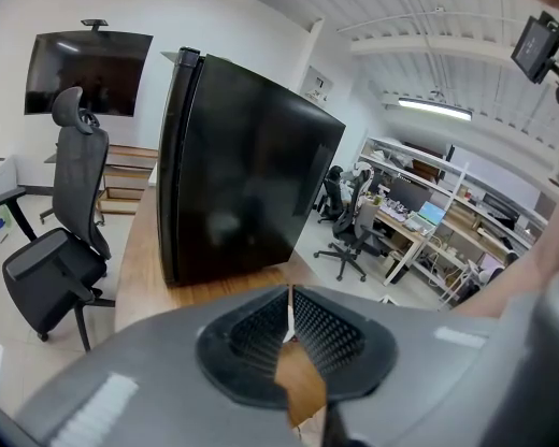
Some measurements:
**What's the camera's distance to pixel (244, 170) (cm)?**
28.6 cm

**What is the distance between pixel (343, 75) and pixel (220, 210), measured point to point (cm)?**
273.7 cm

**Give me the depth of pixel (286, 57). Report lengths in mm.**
1395 mm

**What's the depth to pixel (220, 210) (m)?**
0.310 m

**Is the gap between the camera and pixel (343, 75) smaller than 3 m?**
yes

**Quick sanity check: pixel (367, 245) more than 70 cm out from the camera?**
yes

